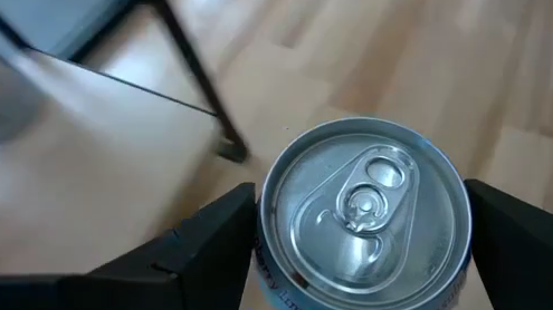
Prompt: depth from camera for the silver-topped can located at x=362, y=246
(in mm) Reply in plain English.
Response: Its depth is about 89 mm.

